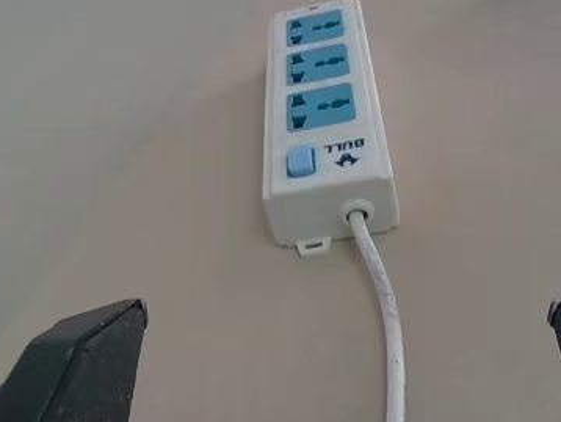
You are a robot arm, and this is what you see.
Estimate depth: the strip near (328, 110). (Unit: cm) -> 29 cm
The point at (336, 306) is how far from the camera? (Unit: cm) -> 25 cm
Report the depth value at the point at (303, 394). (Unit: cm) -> 22 cm
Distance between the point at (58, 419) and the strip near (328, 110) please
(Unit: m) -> 0.24 m
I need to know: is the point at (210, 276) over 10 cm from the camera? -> Yes
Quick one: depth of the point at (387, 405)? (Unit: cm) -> 20 cm
